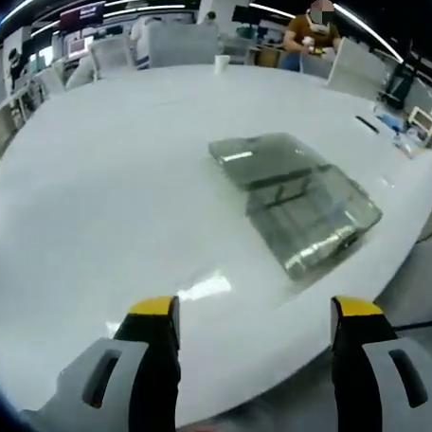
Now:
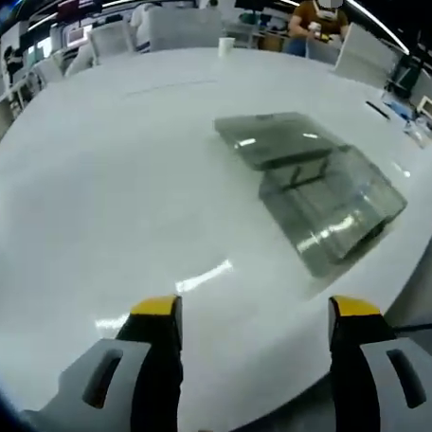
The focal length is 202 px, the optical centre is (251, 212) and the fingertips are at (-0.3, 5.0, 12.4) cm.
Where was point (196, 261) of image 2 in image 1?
[189, 272]
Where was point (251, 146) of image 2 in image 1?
[240, 168]
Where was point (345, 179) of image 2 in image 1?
[324, 195]
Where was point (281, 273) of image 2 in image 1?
[264, 281]
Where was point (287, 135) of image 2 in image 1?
[272, 156]
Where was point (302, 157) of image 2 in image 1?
[285, 177]
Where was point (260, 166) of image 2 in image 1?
[248, 186]
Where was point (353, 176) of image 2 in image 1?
[332, 193]
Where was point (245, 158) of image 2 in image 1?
[235, 179]
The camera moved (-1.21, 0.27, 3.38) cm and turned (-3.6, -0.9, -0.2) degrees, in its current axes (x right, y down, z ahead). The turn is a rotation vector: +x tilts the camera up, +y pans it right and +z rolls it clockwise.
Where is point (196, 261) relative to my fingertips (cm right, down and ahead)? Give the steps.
Same point in image 1: (189, 272)
Lens distortion: small
With the camera's turn undone = (189, 272) rotated by (3.6, 0.9, 0.2) degrees = (193, 258)
Disparity in x = 193 − 196 = -3 px, too small to triangulate
Depth ≈ 17.1 cm
Right of the camera ≈ -4.9 cm
Down from the camera ≈ 4.3 cm
Offset = (right, down, depth) − fingertips = (-4.9, 4.3, 17.1) − (-0.3, 5.0, 12.4) = (-4.6, -0.7, 4.7) cm
Would the fingertips close on that exact spot? no
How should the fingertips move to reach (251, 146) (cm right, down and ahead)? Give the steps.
Same point in image 1: (240, 168)
Lens distortion: small
With the camera's turn undone = (240, 168) rotated by (3.6, 0.9, 0.2) degrees = (243, 155)
Disparity in y = 155 − 146 = 9 px, too small to triangulate
Depth ≈ 23.7 cm
Right of the camera ≈ 0.0 cm
Down from the camera ≈ -8.1 cm
Offset = (right, down, depth) − fingertips = (0.0, -8.1, 23.7) − (-0.3, 5.0, 12.4) = (0.3, -13.1, 11.3) cm
Would the fingertips close on that exact spot? no
